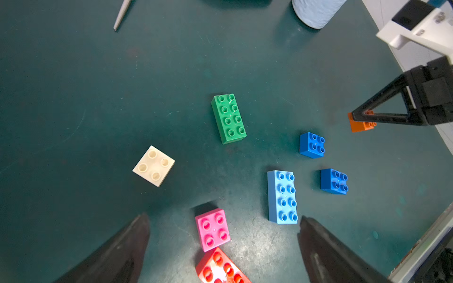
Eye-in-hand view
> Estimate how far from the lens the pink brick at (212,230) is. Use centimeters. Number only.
17.3
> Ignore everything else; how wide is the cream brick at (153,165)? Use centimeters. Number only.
3.1
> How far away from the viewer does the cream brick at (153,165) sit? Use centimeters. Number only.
17.2
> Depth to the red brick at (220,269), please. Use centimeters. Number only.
16.5
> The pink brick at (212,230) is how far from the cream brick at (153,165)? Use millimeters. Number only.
91
